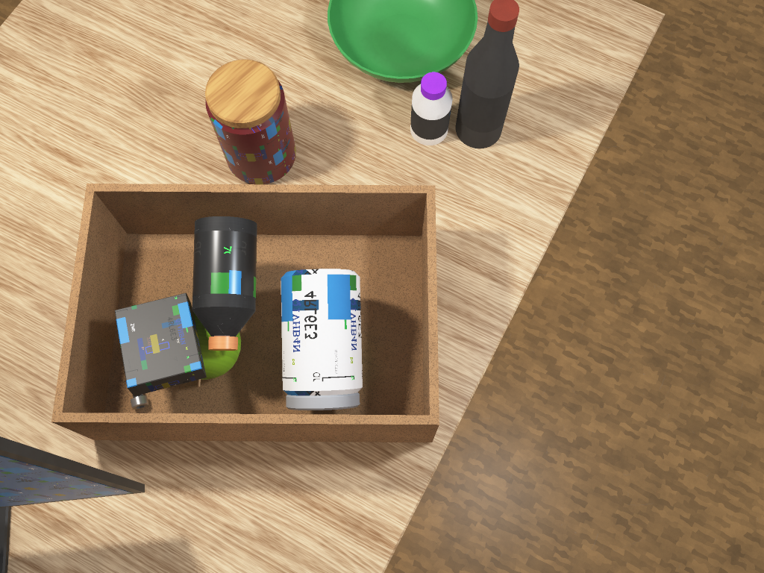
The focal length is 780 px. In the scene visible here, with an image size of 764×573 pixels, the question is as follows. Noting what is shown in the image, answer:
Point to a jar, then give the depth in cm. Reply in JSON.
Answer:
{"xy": [321, 339], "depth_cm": 79.6}

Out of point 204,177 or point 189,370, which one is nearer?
point 189,370

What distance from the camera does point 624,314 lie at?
1674 mm

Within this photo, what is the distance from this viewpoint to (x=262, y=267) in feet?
3.10

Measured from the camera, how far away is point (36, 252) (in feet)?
3.13

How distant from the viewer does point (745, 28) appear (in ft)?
6.29

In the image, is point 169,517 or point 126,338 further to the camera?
point 169,517

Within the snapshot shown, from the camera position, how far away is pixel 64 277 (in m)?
0.94

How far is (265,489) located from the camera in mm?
861

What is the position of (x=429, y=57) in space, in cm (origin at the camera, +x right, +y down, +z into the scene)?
(6.3, -30.5, 104.2)

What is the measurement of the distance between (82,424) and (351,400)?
26.9 centimetres

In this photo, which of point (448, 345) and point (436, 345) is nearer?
point (436, 345)

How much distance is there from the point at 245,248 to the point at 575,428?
1003mm

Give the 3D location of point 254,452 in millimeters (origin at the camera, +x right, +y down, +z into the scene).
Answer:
(-143, 186, 874)

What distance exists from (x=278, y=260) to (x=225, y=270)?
6.09 inches

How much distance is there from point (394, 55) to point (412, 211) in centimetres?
27.0

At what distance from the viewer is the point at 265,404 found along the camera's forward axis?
2.917ft

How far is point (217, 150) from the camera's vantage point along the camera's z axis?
1002mm
